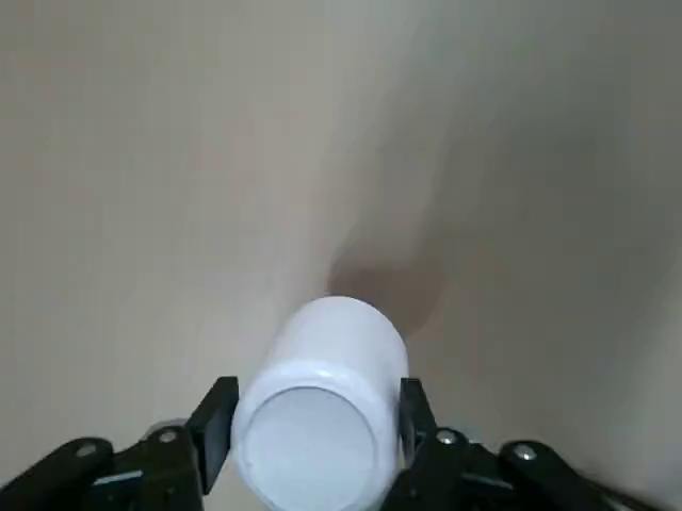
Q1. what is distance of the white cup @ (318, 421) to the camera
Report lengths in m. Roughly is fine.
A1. 0.13

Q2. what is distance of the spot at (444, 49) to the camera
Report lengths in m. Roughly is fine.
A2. 0.26

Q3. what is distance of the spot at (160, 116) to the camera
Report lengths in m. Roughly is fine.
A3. 0.29

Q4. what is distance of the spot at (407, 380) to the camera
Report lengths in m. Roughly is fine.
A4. 0.14

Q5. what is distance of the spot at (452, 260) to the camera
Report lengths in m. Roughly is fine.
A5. 0.27

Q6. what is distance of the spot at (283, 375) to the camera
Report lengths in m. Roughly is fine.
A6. 0.13

